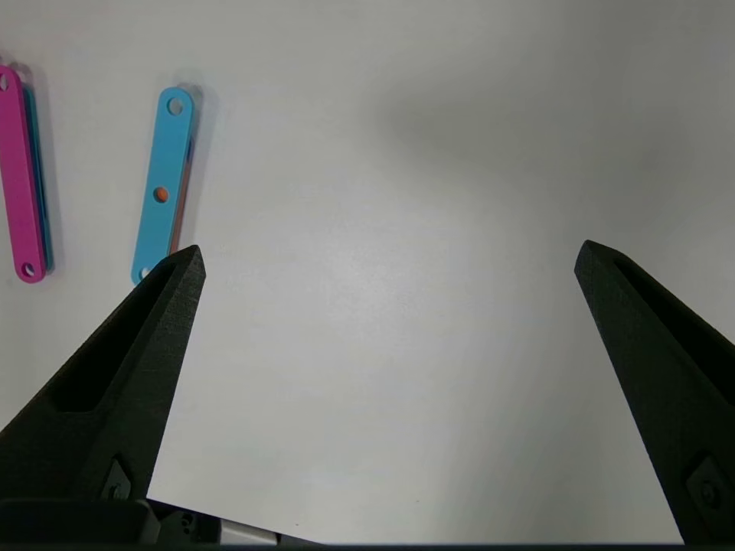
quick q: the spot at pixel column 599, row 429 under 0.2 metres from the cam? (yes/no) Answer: No.
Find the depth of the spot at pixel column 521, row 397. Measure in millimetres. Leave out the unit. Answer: 293
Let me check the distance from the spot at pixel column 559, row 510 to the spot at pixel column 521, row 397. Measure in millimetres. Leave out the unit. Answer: 80
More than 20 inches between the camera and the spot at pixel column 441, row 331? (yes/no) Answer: No.
